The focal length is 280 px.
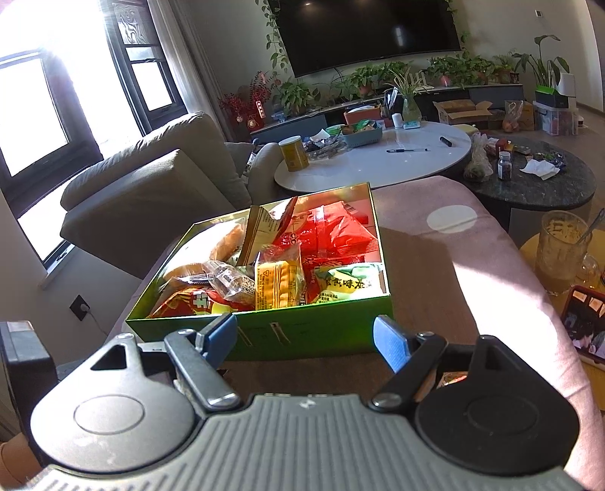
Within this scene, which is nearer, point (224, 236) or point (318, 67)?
point (224, 236)

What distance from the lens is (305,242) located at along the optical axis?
29.1cm

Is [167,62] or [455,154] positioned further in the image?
[167,62]

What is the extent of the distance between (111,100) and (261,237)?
1.848 m

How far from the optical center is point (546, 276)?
278 mm

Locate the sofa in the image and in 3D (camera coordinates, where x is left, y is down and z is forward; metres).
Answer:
(151, 189), at (0.337, -0.135, 0.540)

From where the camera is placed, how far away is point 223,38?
1.888 m

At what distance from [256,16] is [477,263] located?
260.7cm

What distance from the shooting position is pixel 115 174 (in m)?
0.585

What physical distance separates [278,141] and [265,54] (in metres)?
0.821

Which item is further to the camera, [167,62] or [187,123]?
[167,62]

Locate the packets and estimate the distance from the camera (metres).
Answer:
(280,280), 0.242 metres

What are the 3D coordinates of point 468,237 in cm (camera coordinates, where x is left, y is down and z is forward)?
(-19.3, -1.6, 29.3)

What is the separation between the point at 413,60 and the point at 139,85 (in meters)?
2.225

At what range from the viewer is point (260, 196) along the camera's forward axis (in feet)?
2.876

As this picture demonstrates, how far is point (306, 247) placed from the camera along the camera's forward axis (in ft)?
0.949

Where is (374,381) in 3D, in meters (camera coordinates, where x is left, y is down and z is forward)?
(-0.054, 0.103, 0.201)

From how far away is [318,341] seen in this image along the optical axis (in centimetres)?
21.9

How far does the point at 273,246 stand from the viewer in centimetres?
27.3
